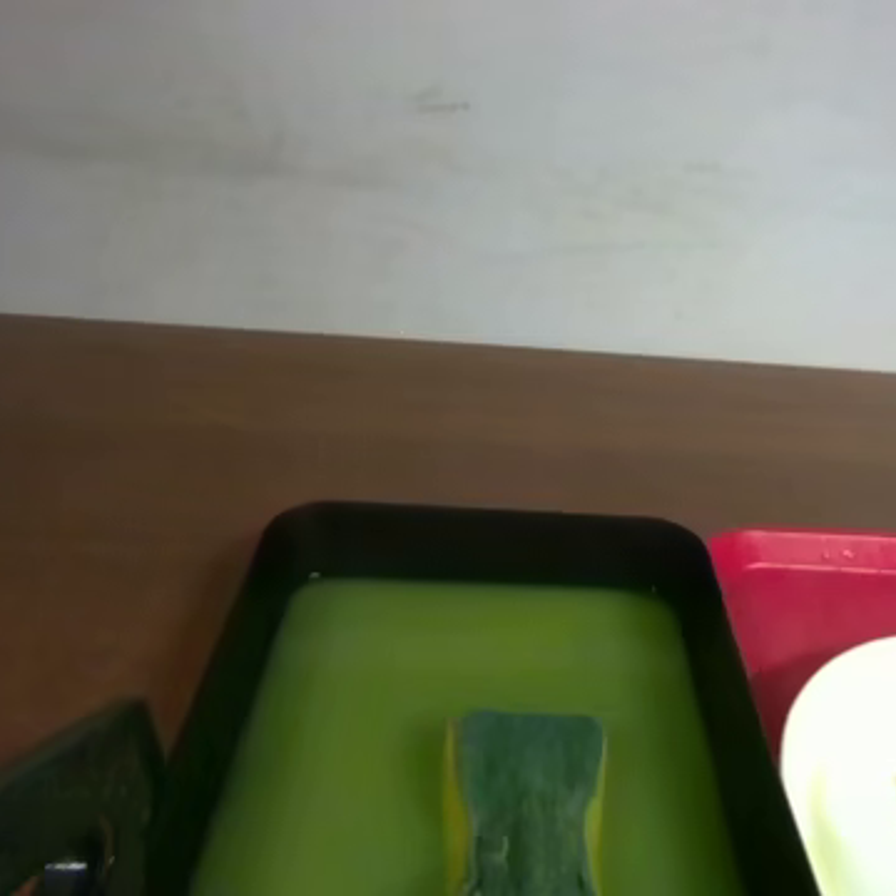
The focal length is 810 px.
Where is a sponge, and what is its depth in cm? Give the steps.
Location: (526, 757)
Endpoints: (446, 803), (598, 803)
Span in pixels = 598 − 446 = 152 px
True span ≈ 4.7 cm
Distance from the camera = focal length × true span / span in pixels = 810 × 4.7 / 152 = 25.0 cm
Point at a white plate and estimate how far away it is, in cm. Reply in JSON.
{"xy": [874, 713], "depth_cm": 31.9}
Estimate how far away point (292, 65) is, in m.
0.516
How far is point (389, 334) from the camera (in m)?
0.610
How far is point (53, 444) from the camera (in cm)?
44.0
